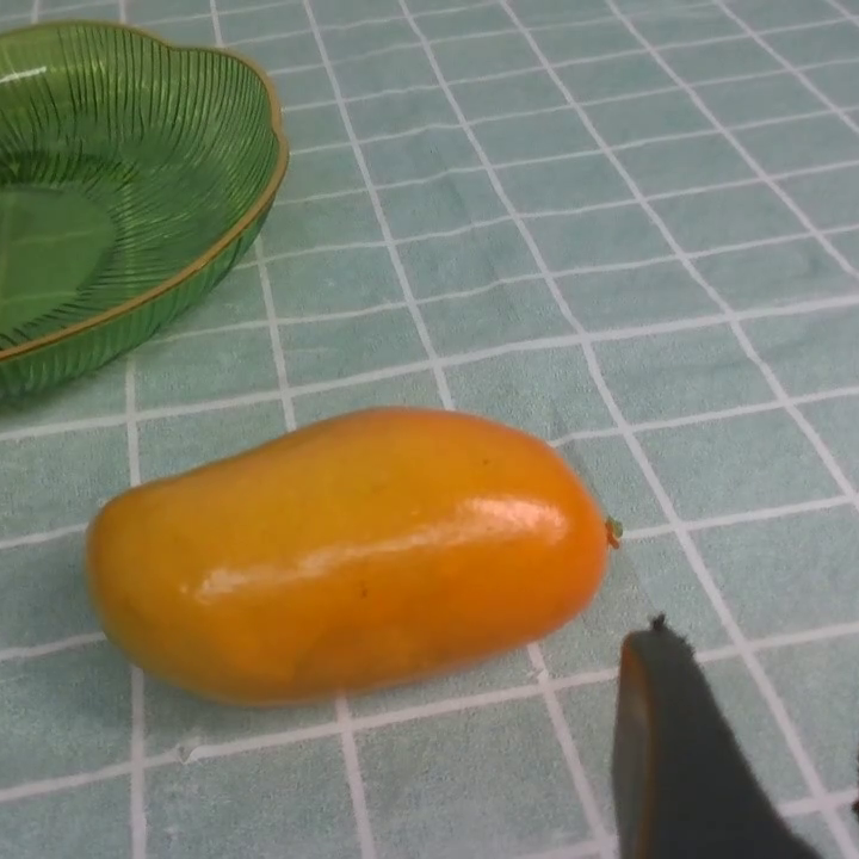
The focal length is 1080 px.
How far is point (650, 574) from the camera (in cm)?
27.1
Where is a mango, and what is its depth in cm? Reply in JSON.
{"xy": [368, 552], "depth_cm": 22.6}
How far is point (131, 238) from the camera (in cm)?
41.6
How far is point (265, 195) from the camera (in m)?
0.353
